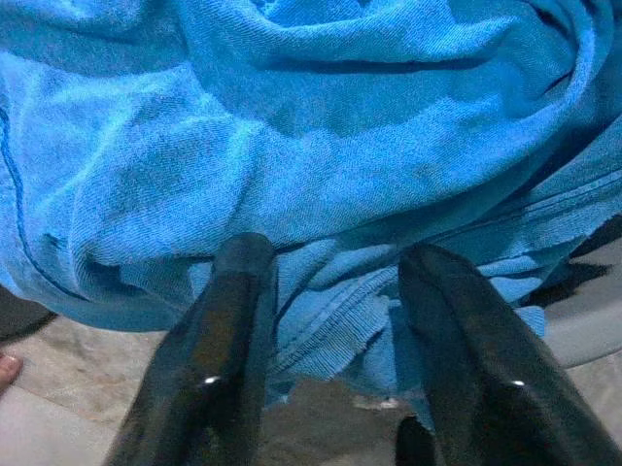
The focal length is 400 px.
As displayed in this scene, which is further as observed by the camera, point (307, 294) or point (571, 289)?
point (571, 289)

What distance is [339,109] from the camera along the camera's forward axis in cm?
10.8

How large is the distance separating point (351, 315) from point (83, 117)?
0.300 feet

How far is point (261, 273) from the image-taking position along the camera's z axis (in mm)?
85

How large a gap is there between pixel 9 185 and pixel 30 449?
0.708 metres

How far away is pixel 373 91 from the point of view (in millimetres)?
108

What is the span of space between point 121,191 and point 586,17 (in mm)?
123

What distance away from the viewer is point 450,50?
100mm

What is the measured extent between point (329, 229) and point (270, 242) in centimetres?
1.7

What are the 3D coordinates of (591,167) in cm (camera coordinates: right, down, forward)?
(8.2, -2.0, 11.3)

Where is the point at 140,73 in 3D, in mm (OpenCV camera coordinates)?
(-48, -45, 110)

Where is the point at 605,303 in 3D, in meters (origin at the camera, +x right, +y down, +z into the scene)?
(0.096, 0.023, 0.127)

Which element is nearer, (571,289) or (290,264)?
(290,264)

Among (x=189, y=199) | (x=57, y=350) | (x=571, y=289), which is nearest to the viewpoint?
(x=189, y=199)

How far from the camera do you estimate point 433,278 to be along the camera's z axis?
0.266 feet

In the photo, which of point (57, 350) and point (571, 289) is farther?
point (57, 350)

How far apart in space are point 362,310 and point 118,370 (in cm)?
67.5

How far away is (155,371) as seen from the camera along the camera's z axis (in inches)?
2.44

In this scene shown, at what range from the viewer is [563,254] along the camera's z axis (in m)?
0.129

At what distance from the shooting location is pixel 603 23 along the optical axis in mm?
96

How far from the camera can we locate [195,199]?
10.2cm

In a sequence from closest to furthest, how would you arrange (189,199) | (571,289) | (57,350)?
(189,199), (571,289), (57,350)

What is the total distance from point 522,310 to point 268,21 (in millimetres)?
114
